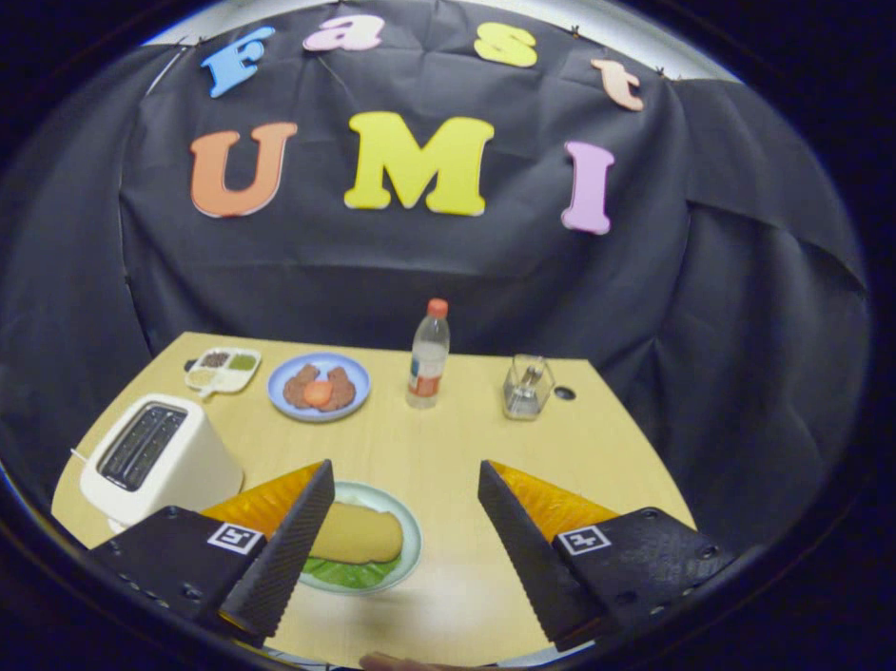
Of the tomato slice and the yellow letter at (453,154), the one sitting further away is the yellow letter.
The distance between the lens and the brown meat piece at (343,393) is 56.0 centimetres.
